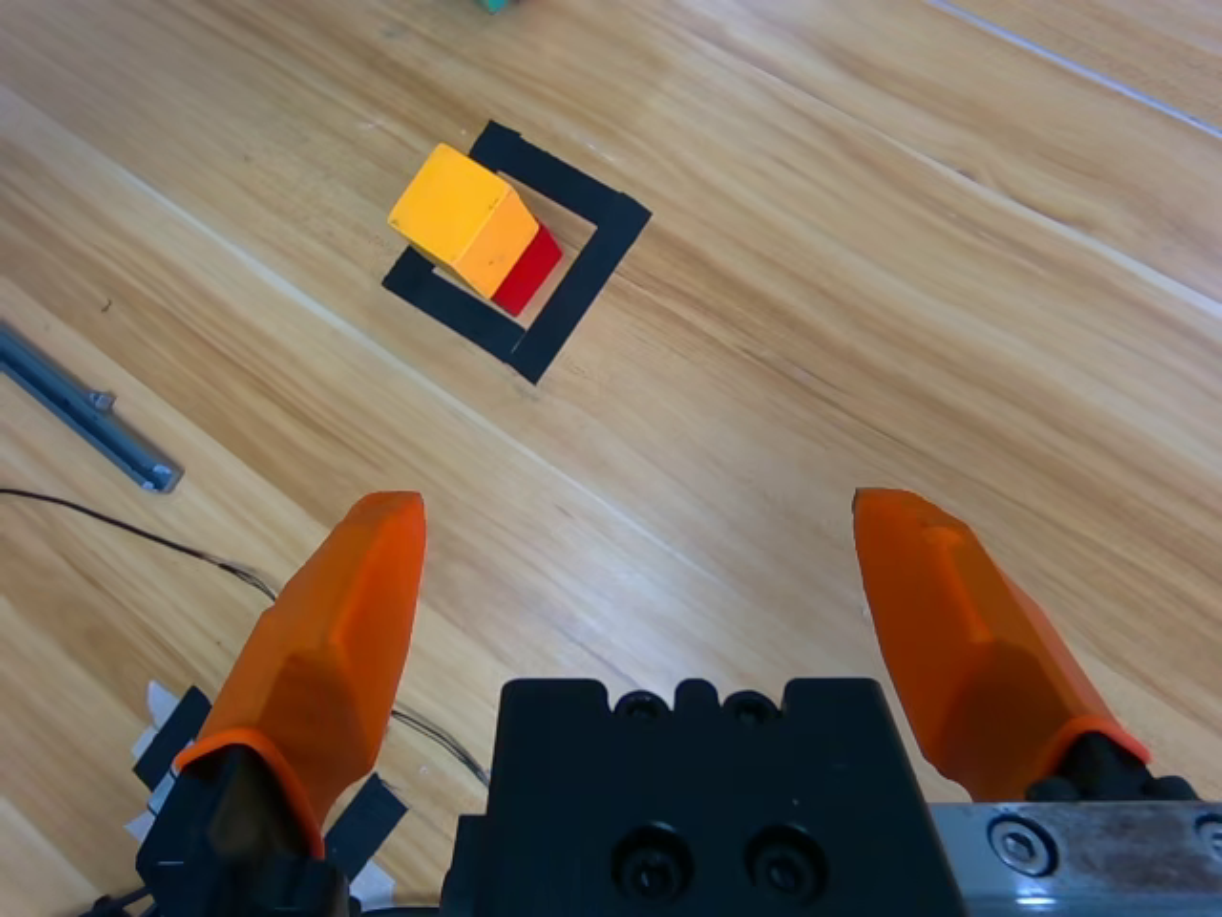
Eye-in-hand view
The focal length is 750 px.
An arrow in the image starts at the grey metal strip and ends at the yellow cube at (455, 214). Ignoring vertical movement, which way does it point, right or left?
Right
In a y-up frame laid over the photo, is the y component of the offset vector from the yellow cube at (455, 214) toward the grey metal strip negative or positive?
Negative
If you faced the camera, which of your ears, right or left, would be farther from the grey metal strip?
Left
